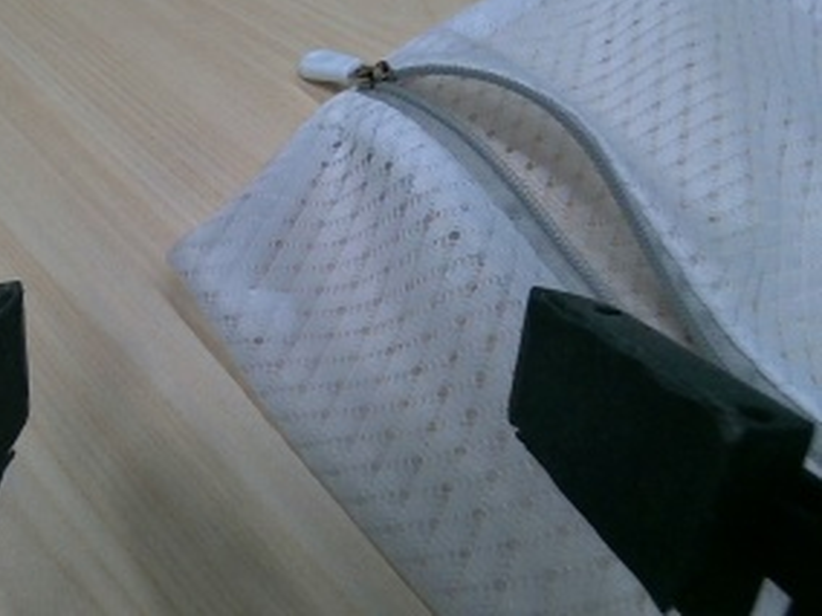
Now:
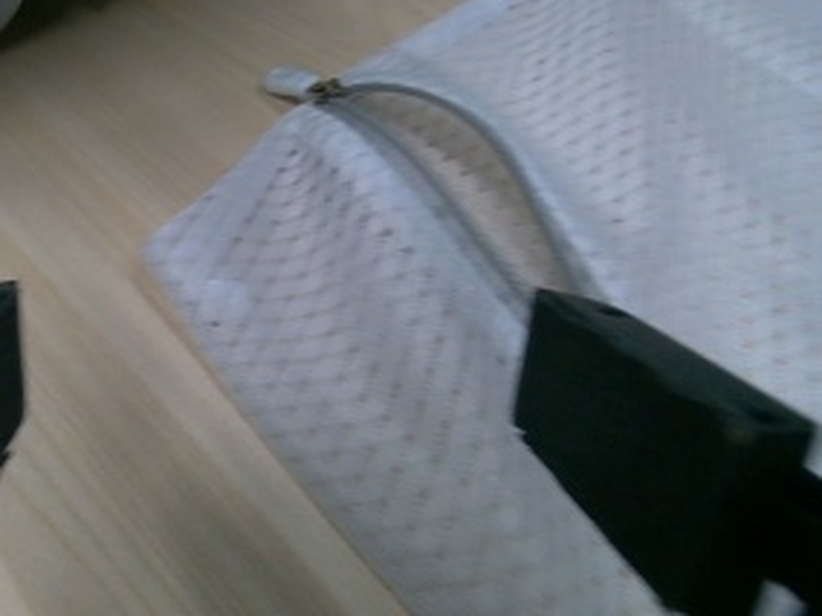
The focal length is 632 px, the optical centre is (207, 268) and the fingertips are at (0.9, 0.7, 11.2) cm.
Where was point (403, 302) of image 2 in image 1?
[476, 315]
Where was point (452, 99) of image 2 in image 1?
[523, 83]
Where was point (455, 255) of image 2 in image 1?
[533, 261]
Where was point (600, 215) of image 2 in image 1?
[694, 213]
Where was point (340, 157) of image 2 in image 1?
[394, 150]
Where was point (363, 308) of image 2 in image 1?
[428, 322]
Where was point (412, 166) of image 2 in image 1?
[478, 159]
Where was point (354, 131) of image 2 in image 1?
[409, 121]
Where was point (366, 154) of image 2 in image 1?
[425, 146]
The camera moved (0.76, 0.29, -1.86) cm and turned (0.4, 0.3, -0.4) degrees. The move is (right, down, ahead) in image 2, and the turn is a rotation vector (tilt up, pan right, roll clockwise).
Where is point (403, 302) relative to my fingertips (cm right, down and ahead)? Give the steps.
Same point in image 1: (476, 315)
Lens distortion: small
Without the rotation = (476, 315) rotated by (-0.4, -0.3, 0.4) degrees = (472, 321)
Parallax in x = 472 - 403 = 69 px
Pixels from centre = 472 - 207 = 265 px
Depth = (focal length * move right - pixels from centre * move ahead) / parallax = (632 * 0.76 - 265 * (-1.86)) / 69 = (480.32 - (-492.9)) / 69 = 973.22 / 69 = 14.1 cm
Right of the camera = (x - centre x) * depth / focal length = (403 - 207) * 14.1 / 632 = 4.4 cm
Down from the camera = (y - centre y) * depth / focal length = (302 - 268) * 14.1 / 632 = 0.8 cm
From the fingertips = (right, down, depth) - fingertips = (4.4, 0.8, 14.1) - (0.9, 0.7, 11.2) = (3.5, 0.1, 2.9) cm
Would the fingertips close on that exact spot? no
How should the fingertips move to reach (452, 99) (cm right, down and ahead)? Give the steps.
Same point in image 1: (523, 83)
Lens distortion: small
Without the rotation = (523, 83) rotated by (-0.4, -0.3, 0.4) degrees = (520, 90)
Parallax in x = 520 - 452 = 68 px
Pixels from centre = 520 - 207 = 313 px
Depth = (focal length * move right - pixels from centre * move ahead) / parallax = (632 * 0.76 - 313 * (-1.86)) / 68 = (480.32 - (-582.18)) / 68 = 1062.5 / 68 = 15.6 cm
Right of the camera = (x - centre x) * depth / focal length = (452 - 207) * 15.6 / 632 = 6.0 cm
Down from the camera = (y - centre y) * depth / focal length = (99 - 268) * 15.6 / 632 = -4.2 cm
From the fingertips = (right, down, depth) - fingertips = (6.0, -4.2, 15.6) - (0.9, 0.7, 11.2) = (5.1, -4.9, 4.4) cm
Would the fingertips close on that exact spot? no
